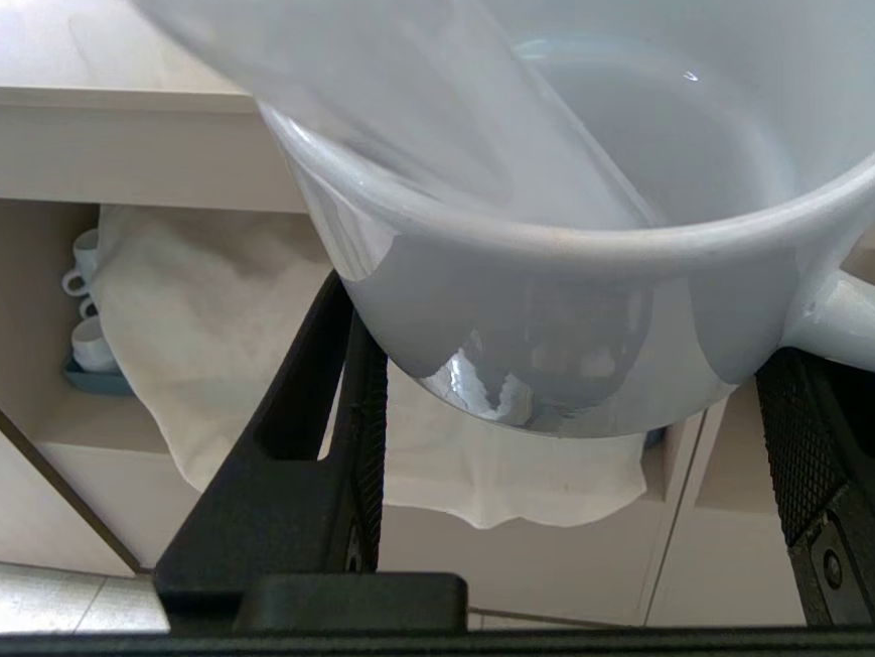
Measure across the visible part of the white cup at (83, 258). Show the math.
Physical span: about 9.8 cm
Edges: (72, 296), (93, 228)
Span in the image = sqrt((93 - 72)^2 + (296 - 228)^2) = 71 px
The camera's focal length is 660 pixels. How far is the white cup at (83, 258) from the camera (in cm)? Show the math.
Distance from the camera = focal length * physical span / span in the image = 660 * 9.8 / 71 = 91.1 cm
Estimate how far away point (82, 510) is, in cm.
92.8
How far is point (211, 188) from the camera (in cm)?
51.1
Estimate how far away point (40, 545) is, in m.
1.025
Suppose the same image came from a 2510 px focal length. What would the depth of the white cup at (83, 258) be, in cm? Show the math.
Distance from the camera = focal length * physical span / span in the image = 2510 * 9.8 / 71 = 346.5 cm
